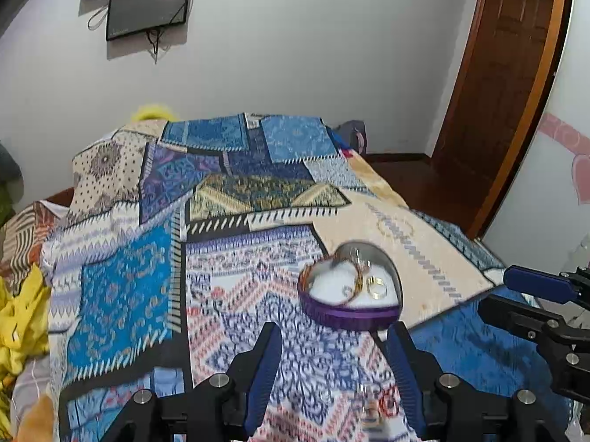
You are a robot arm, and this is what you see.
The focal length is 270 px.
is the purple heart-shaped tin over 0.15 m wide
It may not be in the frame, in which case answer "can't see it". No
